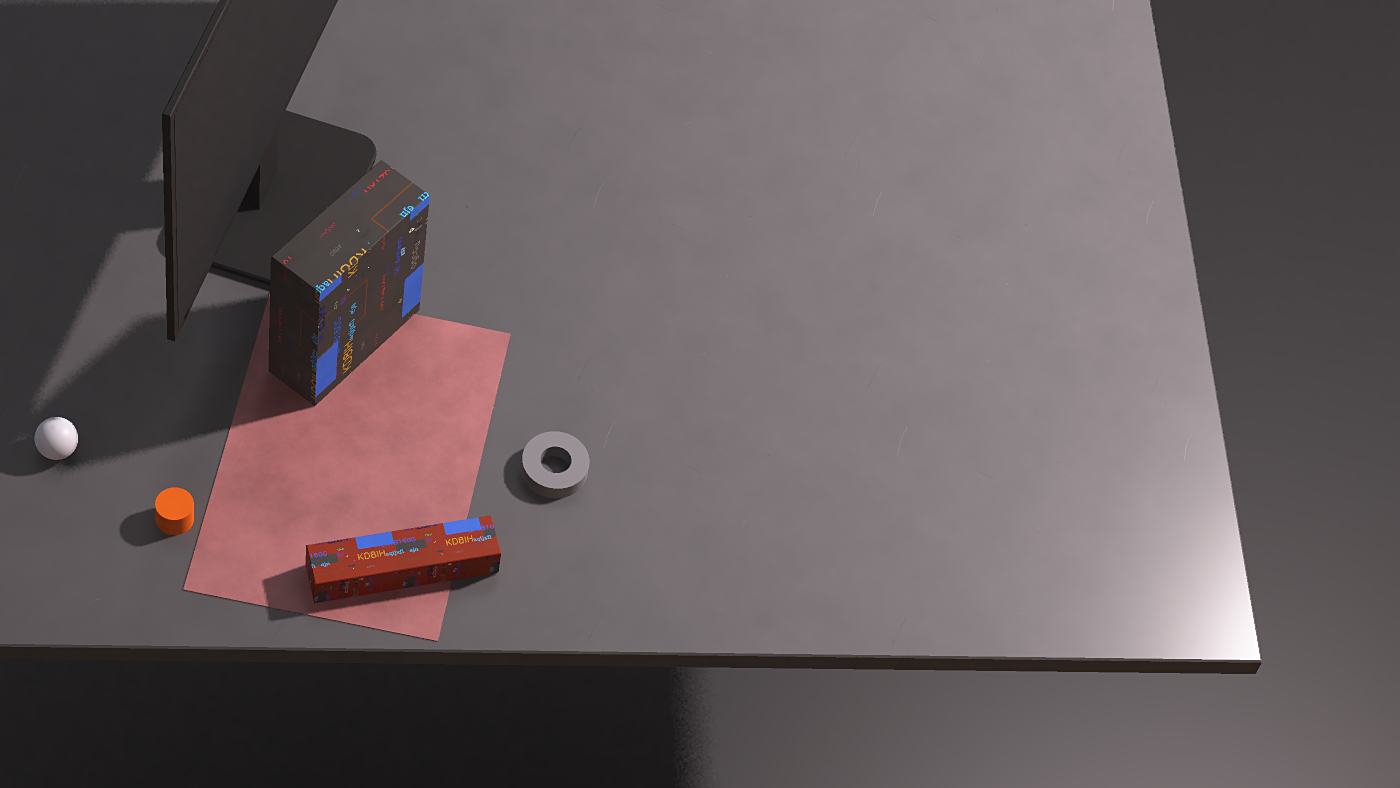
- what is distance of the spot at pixel 575,485 to the camera
- About 10.7 feet.
- how far is the cylinder near 174,511 from the box near 347,282 in real life
- About 0.9 feet.
- Q: distance between the monitor near 247,148 and the spot at pixel 469,671?
- About 3.9 feet.
- I'm trying to figure out how much farther back the spot at pixel 469,671 is than the cylinder near 174,511. Any idea?
- About 3.4 feet.
- How far is the spot at pixel 575,485 away from the spot at pixel 34,280?
- About 2.0 feet.
- Distance of the spot at pixel 678,543 from camera < 20 feet? Reply YES or NO.
- YES.
- What's the camera's distance to the spot at pixel 408,254?
- About 10.6 feet.
- Measure the straight-line distance from the spot at pixel 678,543 to the spot at pixel 326,300.
- About 1.4 feet.
